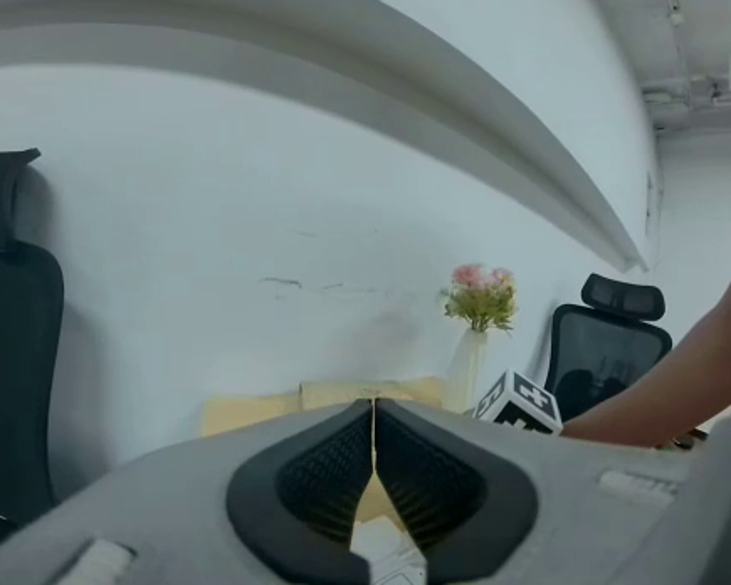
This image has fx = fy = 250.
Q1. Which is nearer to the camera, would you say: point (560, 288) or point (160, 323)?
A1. Point (160, 323) is closer.

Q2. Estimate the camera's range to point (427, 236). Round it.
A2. Roughly 60 cm.

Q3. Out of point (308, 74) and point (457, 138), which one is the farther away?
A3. Point (457, 138) lies farther out.

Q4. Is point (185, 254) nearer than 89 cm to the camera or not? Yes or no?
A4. yes

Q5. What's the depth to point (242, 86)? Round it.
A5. 36 cm or so.

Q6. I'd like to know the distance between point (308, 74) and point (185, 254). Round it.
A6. I get 41 cm.

